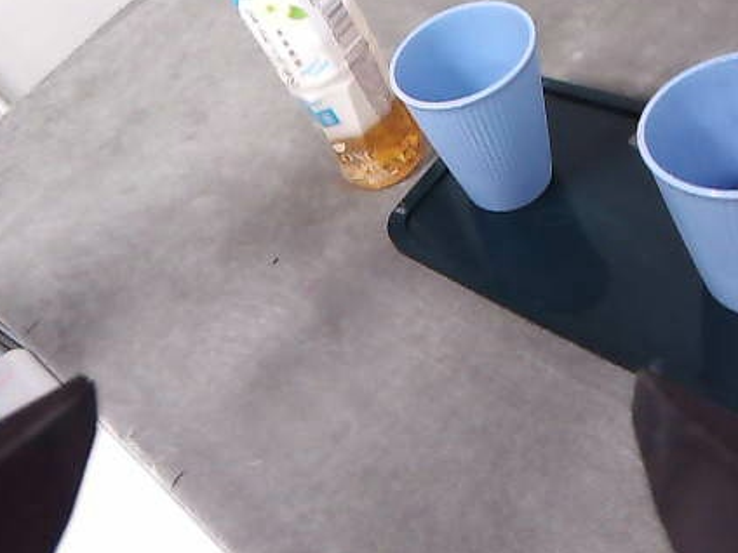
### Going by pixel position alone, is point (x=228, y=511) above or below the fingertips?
below

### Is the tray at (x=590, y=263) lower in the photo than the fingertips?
no

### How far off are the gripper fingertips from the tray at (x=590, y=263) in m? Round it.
0.34 m

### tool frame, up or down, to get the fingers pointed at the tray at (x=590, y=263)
down

